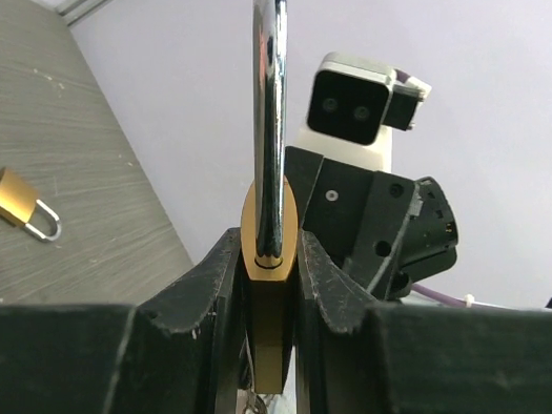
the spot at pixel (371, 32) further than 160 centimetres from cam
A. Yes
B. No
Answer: B
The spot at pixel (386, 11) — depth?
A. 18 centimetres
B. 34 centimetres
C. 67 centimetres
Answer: C
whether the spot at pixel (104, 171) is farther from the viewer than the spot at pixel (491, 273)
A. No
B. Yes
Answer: A
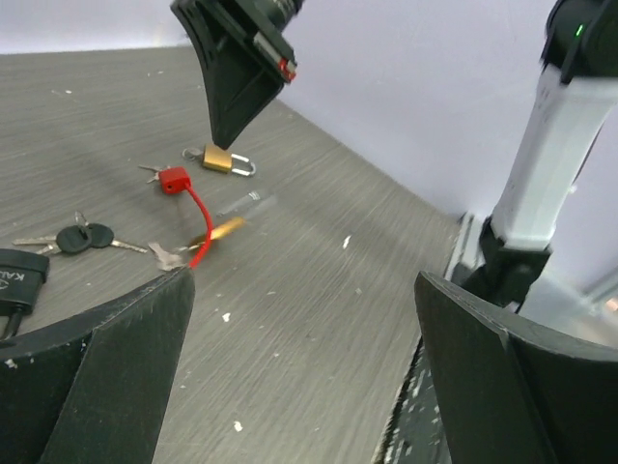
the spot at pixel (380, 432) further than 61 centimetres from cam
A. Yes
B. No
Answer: B
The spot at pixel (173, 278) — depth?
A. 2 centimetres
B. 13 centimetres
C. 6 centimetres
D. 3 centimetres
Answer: B
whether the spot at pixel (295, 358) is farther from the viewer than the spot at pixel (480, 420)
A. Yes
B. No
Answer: A
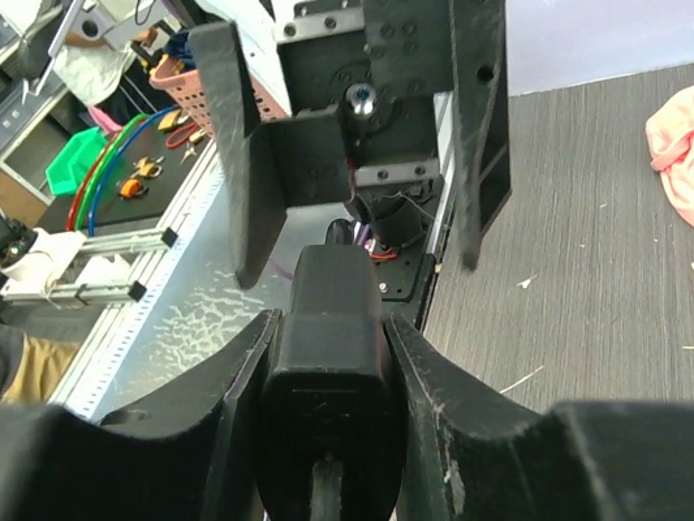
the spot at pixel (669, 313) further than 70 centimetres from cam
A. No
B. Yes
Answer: A
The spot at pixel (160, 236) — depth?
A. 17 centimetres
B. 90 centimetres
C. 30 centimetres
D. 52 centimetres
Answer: B
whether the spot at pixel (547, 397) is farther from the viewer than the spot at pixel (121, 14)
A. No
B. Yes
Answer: A
